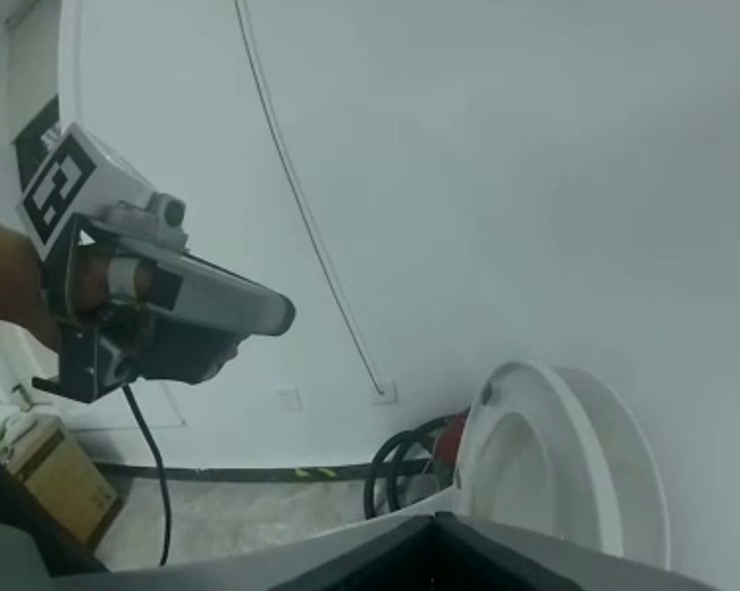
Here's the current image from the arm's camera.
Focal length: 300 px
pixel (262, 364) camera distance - 37.6 inches.
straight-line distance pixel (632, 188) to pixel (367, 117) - 24.1 inches.
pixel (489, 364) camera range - 33.9 inches.
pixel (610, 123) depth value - 19.3 inches.
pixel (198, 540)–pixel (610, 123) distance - 69.7 inches.
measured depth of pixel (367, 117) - 28.9 inches.
